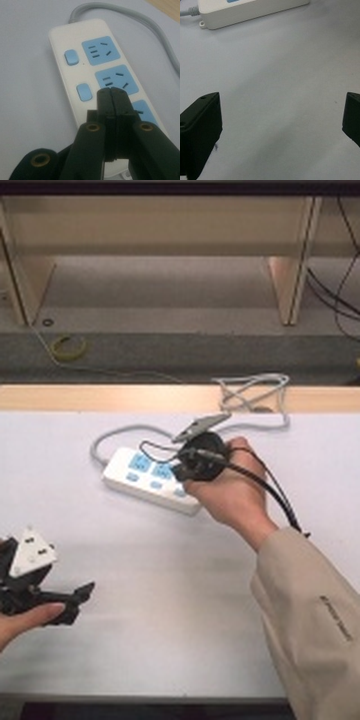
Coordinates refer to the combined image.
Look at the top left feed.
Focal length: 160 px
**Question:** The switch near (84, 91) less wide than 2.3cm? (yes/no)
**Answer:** yes

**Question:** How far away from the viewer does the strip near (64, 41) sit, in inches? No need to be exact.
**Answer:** Close to 7in.

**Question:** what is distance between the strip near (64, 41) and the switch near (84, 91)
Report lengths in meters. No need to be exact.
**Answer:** 0.07m

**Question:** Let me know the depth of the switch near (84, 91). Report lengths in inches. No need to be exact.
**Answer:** About 6in.

